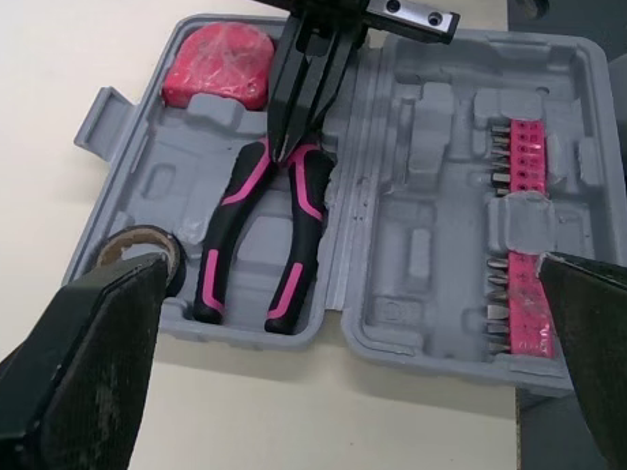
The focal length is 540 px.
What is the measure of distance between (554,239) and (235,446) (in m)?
0.163

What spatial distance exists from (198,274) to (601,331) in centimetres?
19.5

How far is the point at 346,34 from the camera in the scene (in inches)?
9.49

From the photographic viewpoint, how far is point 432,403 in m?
0.225

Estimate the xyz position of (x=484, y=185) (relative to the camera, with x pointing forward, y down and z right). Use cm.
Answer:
(26.5, -2.4, 8.5)

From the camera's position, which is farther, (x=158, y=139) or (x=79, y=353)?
(x=158, y=139)

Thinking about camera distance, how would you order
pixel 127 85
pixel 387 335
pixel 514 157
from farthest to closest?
pixel 127 85, pixel 514 157, pixel 387 335

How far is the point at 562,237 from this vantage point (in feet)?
0.826

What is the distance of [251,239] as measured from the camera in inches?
10.20

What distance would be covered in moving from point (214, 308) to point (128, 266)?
6.01 inches

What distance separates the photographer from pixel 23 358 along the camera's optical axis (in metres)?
0.063

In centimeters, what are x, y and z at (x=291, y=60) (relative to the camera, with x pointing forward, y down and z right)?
(24.7, -8.1, -1.0)

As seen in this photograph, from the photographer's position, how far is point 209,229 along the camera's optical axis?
0.831 feet

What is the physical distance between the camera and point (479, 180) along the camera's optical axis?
0.874 ft

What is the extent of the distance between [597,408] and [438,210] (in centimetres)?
18.3

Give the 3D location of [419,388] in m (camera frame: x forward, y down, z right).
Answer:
(0.228, 0.065, 0.045)

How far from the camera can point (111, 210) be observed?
26.1 cm

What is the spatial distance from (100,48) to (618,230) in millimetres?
319

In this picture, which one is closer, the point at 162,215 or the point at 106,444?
the point at 106,444

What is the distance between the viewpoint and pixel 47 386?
59 mm

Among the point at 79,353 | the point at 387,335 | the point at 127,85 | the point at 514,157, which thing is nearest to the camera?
the point at 79,353

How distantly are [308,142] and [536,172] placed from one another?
111mm
